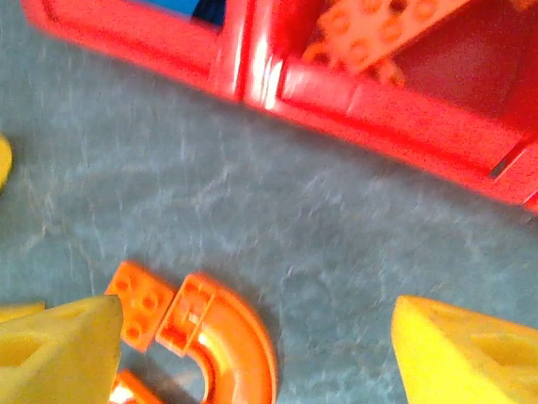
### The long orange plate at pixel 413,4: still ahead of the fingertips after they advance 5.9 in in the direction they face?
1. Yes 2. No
2

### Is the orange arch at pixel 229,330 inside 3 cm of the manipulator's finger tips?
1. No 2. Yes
1

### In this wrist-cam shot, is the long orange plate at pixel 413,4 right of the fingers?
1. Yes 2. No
1

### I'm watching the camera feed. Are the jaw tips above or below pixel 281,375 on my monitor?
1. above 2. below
1

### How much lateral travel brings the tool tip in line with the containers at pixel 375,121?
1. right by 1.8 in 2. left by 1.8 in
1

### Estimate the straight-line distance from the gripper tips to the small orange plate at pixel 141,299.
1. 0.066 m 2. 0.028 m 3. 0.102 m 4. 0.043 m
3

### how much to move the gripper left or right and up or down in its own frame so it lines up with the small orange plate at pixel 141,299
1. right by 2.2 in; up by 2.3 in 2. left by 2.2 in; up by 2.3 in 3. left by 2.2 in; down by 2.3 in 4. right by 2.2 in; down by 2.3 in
3

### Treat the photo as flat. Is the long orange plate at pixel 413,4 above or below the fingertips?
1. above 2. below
1

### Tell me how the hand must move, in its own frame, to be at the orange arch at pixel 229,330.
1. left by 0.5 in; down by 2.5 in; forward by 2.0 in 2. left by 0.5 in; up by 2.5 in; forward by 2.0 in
1

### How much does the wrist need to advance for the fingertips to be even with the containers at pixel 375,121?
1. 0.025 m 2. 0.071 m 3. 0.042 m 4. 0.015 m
2

